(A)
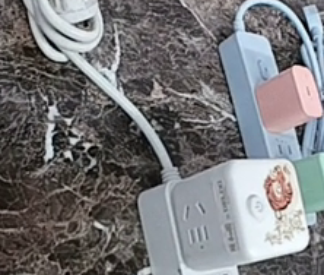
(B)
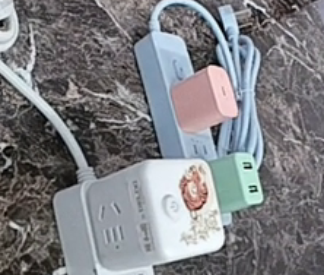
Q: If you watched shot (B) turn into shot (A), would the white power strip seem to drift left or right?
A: right
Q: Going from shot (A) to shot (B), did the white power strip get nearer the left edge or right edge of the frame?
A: left edge
